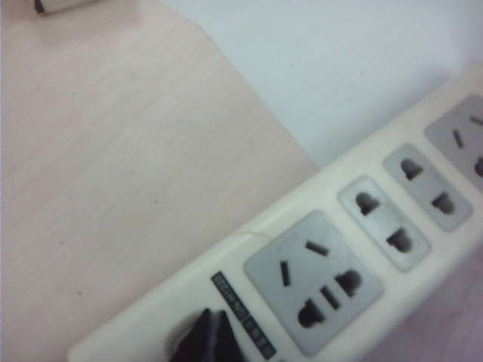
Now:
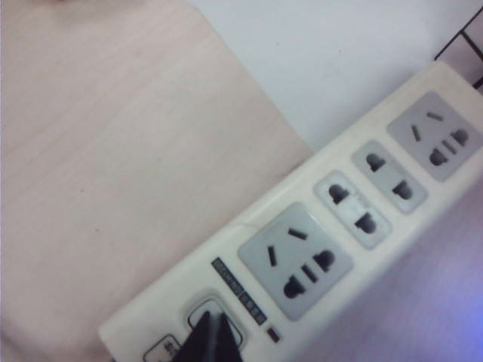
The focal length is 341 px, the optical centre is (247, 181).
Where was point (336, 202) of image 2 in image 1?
[364, 213]
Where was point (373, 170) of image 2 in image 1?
[409, 178]
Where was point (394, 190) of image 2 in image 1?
[433, 203]
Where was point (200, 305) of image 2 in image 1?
hidden
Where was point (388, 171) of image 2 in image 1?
[426, 180]
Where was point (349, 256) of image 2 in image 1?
[380, 279]
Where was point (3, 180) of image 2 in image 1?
out of view
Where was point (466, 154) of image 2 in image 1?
out of view
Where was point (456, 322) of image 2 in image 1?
out of view
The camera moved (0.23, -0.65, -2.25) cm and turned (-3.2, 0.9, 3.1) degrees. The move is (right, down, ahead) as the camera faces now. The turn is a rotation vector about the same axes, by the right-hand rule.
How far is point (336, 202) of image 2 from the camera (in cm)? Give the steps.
Match in image 1: (364, 213)
Lens distortion: small
Corrected for the turn = (364, 213) rotated by (3.2, -0.9, -3.1) degrees = (359, 188)
Parallax in x = 359 - 336 = 23 px
Pixels from centre = 359 - 247 = 112 px
Depth = (focal length * move right - pixels from centre * move ahead) / parallax = (341 * 0.23 - 112 * (-2.25)) / 23 = (78.43 - (-252)) / 23 = 330.43 / 23 = 14.4 cm
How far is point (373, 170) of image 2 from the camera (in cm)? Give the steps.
Match in image 1: (409, 178)
Lens distortion: small
Corrected for the turn = (409, 178) rotated by (3.2, -0.9, -3.1) degrees = (402, 150)
Parallax in x = 402 - 373 = 29 px
Pixels from centre = 402 - 247 = 155 px
Depth = (focal length * move right - pixels from centre * move ahead) / parallax = (341 * 0.23 - 155 * (-2.25)) / 29 = (78.43 - (-348.75)) / 29 = 427.18 / 29 = 14.7 cm
